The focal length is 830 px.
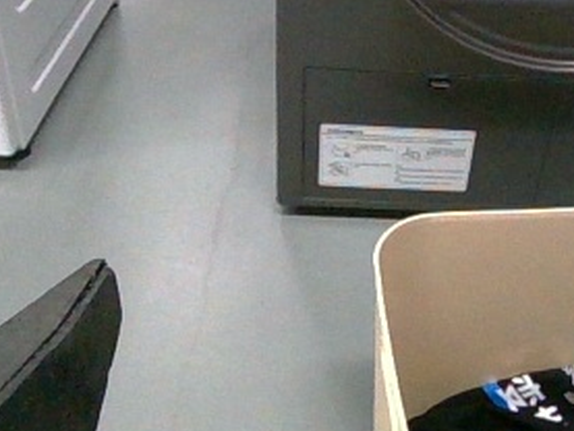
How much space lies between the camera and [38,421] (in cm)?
8.5

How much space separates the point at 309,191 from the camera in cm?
96.7

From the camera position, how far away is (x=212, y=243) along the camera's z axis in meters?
0.957

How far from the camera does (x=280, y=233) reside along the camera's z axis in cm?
96.7

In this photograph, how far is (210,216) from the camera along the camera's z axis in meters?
0.996

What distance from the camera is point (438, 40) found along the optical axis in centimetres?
84.2

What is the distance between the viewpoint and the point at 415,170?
3.091ft

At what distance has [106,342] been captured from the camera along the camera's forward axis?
10.1cm

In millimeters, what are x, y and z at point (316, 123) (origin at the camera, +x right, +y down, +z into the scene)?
(33, -103, 915)

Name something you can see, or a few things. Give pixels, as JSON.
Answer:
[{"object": "hamper", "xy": [539, 245]}]
